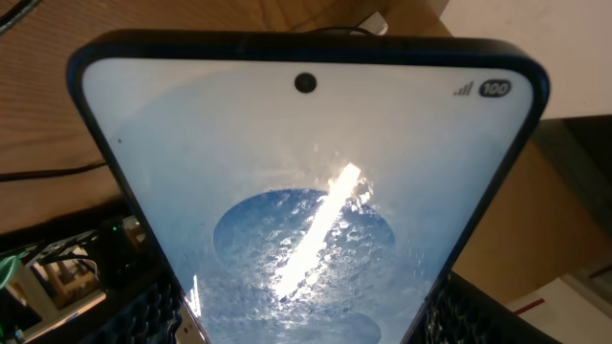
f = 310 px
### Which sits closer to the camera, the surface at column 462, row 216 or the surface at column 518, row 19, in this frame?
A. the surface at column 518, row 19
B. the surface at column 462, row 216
B. the surface at column 462, row 216

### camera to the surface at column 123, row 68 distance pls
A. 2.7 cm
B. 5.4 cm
B. 5.4 cm

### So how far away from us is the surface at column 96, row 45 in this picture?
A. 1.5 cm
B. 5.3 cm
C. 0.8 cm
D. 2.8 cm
B. 5.3 cm

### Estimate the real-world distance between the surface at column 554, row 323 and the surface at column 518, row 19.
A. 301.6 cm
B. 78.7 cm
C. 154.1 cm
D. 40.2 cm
A. 301.6 cm

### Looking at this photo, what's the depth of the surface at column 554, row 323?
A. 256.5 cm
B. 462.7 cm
A. 256.5 cm

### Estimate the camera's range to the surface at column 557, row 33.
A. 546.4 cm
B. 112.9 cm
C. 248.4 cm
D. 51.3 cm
D. 51.3 cm

